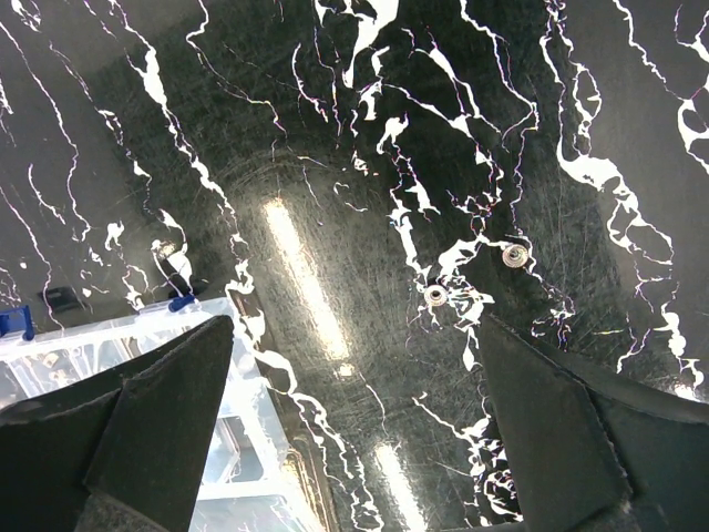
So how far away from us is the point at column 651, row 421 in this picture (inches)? 2.5
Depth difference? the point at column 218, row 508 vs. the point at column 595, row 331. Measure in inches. 4.2
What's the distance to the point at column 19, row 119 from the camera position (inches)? 10.3
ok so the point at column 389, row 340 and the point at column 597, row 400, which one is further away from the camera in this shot point at column 389, row 340
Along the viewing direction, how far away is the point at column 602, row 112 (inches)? 8.2
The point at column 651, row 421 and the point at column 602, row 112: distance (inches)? 7.6
